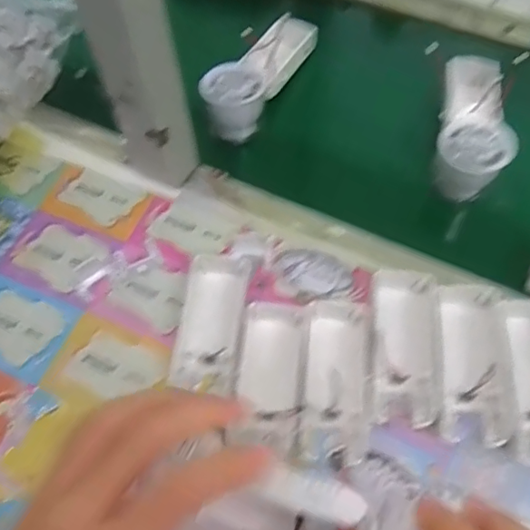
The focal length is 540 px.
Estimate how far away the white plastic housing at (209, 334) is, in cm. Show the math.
Edges: (221, 255), (199, 391)
Physical size ≈ 10.3 cm
Apparent size = √((221 - 199)² + (391 - 255)²) = 138 px
Depth = focal length · physical size / apparent size = 540 · 10.3 / 138 = 40.3 cm
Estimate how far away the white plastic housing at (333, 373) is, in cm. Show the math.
Edges: (343, 301), (331, 467)
Physical size ≈ 11.9 cm
Apparent size = √((343 - 331)² + (467 - 301)²) = 166 px
Depth = focal length · physical size / apparent size = 540 · 11.9 / 166 = 38.7 cm
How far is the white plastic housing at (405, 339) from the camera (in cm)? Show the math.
Edges: (412, 270), (414, 428)
Physical size ≈ 11.6 cm
Apparent size = √((414 - 412)² + (428 - 270)²) = 158 px
Depth = focal length · physical size / apparent size = 540 · 11.6 / 158 = 39.6 cm
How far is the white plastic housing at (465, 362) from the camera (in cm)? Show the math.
Edges: (457, 284), (457, 440)
Physical size ≈ 11.1 cm
Apparent size = 440 - 284 = 156 px
Depth = focal length · physical size / apparent size = 540 · 11.1 / 156 = 38.4 cm
